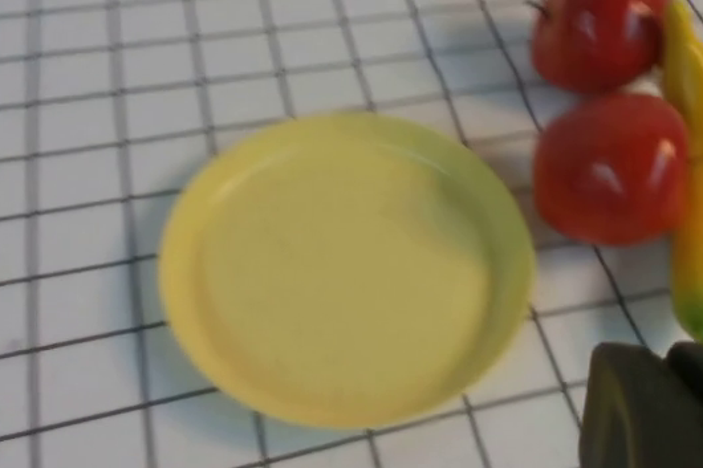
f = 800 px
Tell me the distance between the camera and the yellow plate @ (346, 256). approx. 424 mm
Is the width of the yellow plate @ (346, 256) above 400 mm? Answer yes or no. no
